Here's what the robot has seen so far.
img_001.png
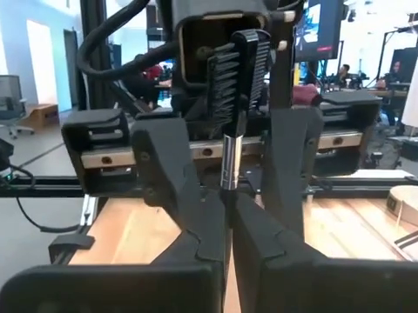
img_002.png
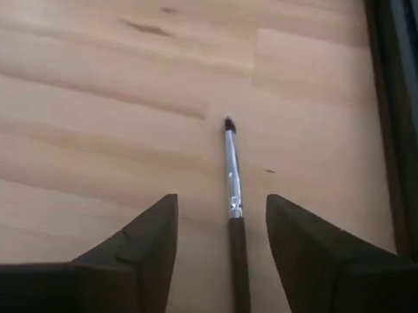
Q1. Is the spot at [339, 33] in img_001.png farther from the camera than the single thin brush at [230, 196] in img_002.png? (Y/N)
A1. Y.

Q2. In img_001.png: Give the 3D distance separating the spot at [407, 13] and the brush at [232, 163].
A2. Around 5.366m.

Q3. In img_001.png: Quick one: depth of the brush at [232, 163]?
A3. Around 0.121m.

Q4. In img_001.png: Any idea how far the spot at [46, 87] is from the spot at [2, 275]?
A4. Around 3.994m.

